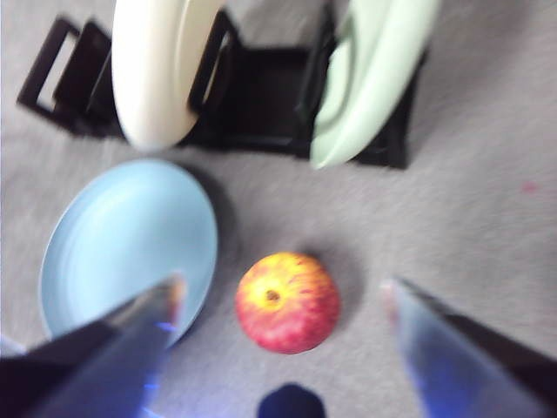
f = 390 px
To grasp the apple near x=288, y=301, what opening width is needed in mm? Format: JSON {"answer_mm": 71}
